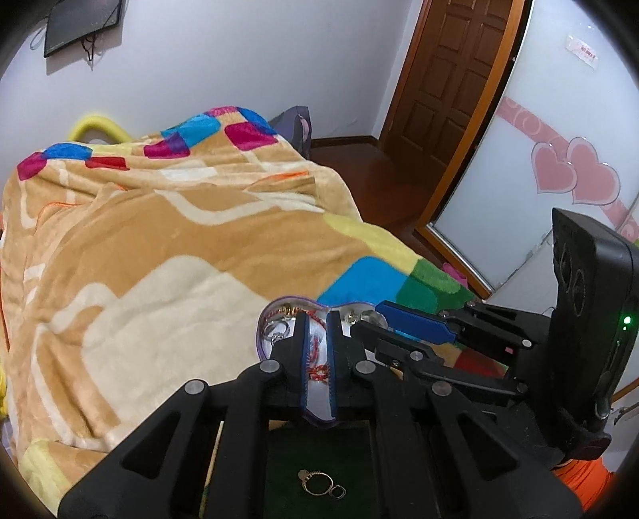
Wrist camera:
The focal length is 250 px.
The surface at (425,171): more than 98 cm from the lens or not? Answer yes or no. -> yes
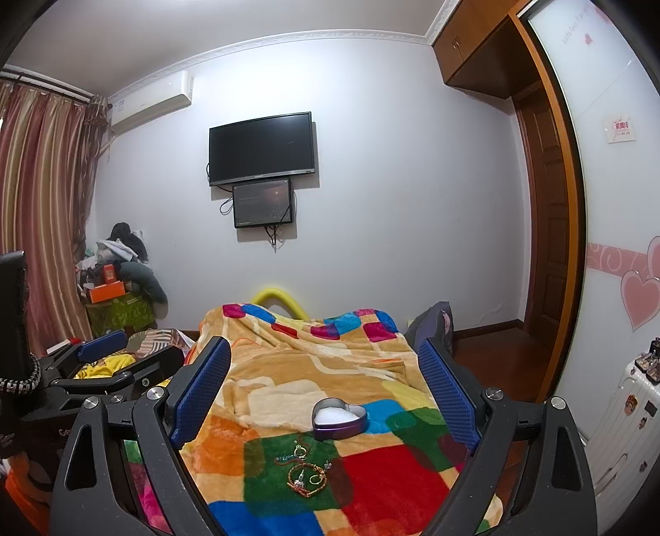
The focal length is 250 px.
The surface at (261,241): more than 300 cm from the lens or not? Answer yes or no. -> no
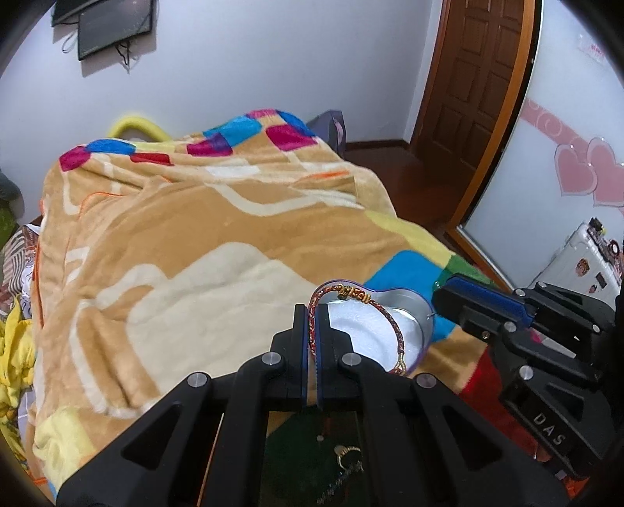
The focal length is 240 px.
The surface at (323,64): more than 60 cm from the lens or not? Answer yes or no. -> yes
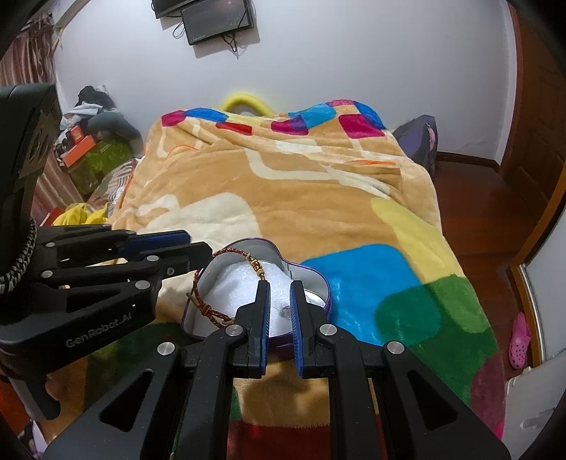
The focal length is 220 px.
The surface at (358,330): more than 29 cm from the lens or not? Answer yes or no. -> no
